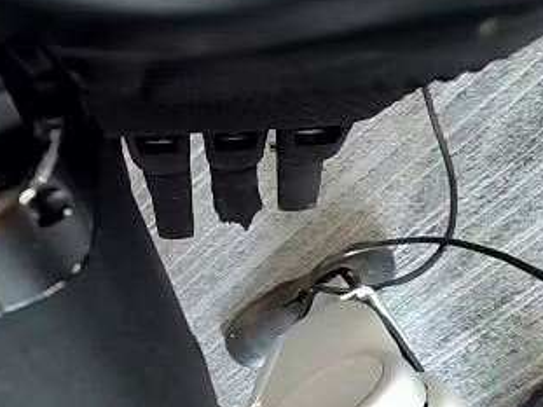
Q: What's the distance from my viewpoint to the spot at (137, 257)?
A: Approximately 7.2 centimeters
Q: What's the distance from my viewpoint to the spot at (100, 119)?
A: Approximately 6.9 centimeters
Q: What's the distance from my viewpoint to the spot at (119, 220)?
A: Approximately 6.9 centimeters
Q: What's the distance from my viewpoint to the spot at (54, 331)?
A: Approximately 6.1 centimeters
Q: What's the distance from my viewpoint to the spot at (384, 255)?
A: Approximately 56.6 centimeters
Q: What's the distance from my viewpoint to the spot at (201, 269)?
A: Approximately 58.6 centimeters
